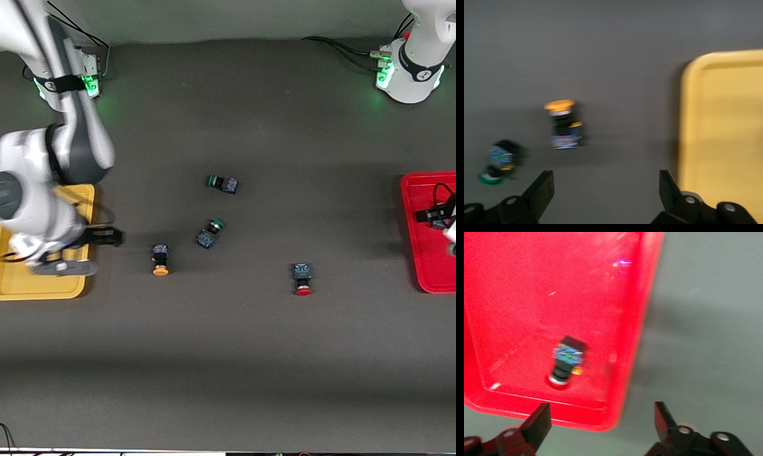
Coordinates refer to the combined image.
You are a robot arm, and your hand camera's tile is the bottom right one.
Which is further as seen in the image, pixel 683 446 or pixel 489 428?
pixel 489 428

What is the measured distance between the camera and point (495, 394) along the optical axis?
0.316 m

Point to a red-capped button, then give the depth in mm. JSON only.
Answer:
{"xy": [567, 360], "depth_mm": 244}

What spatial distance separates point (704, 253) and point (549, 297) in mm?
195

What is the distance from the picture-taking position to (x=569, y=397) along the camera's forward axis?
31.3cm

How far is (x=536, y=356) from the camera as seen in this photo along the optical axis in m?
0.280

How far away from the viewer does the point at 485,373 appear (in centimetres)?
30.2

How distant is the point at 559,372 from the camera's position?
25.5 centimetres

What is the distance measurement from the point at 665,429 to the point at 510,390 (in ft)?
0.963

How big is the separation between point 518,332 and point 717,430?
375 mm

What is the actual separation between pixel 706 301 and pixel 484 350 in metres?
0.331

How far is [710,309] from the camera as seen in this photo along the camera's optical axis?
22.9 cm

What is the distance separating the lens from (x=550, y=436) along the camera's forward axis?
0.366 metres

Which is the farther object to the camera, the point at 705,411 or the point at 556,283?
the point at 705,411

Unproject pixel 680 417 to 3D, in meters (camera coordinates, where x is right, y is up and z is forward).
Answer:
(0.116, -0.125, 0.315)

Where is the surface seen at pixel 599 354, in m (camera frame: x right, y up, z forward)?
(-0.023, -0.013, 0.270)

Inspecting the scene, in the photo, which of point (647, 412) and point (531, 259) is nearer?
point (531, 259)

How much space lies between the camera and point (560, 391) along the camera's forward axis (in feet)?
1.010
